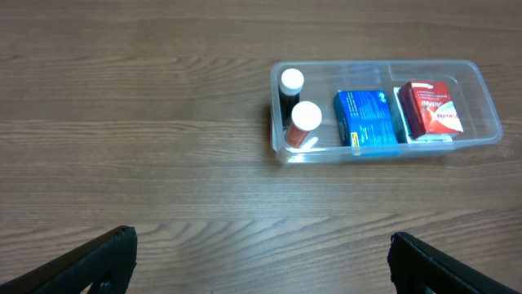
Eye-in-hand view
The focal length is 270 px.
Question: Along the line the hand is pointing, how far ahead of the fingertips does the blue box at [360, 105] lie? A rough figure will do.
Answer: 34 centimeters.

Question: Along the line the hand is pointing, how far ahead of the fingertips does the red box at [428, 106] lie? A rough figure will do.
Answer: 31 centimeters.

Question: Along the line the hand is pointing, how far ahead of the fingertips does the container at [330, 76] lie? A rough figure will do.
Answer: 33 centimeters.

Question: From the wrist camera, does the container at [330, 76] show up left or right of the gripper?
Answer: Right.

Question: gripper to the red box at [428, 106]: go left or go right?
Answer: Right.

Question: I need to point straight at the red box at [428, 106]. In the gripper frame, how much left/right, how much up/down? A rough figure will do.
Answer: Right: 25 centimeters / down: 4 centimeters.

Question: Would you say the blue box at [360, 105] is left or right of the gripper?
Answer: Right.

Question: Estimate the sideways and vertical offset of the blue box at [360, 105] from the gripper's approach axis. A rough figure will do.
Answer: Right: 16 centimeters / down: 5 centimeters.

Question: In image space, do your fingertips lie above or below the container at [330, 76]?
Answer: Below.

